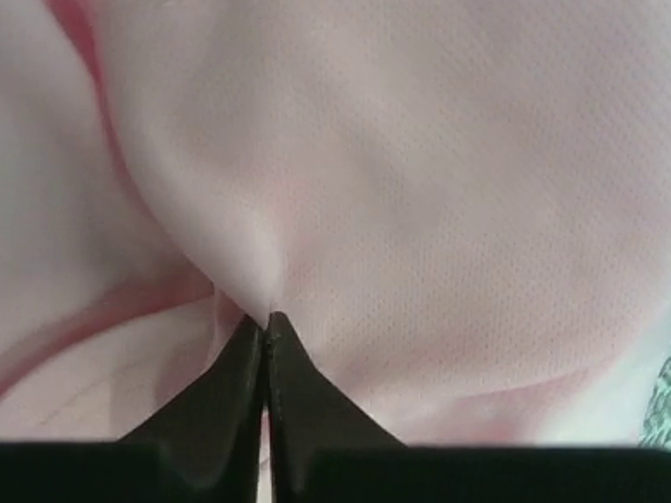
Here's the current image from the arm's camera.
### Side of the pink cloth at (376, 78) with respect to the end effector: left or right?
Right for the pink cloth at (376, 78).

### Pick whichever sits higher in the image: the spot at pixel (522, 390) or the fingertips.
In the image, the fingertips appear higher than the spot at pixel (522, 390).

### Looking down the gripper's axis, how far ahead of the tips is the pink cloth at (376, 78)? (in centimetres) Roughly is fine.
About 4 centimetres along the axis.

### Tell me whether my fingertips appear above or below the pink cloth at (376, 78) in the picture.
The fingertips appear below the pink cloth at (376, 78) in the picture.

